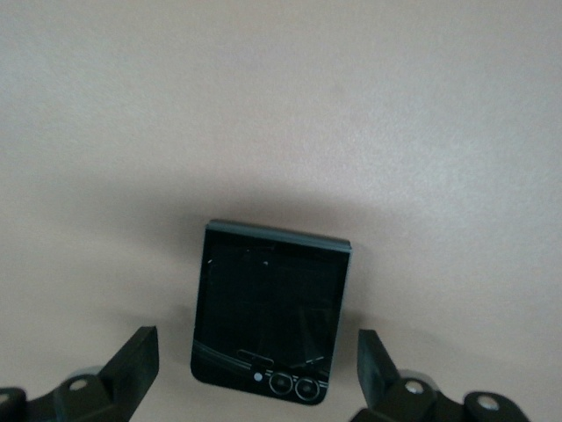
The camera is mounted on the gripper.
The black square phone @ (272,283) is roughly 7.0 centimeters across.
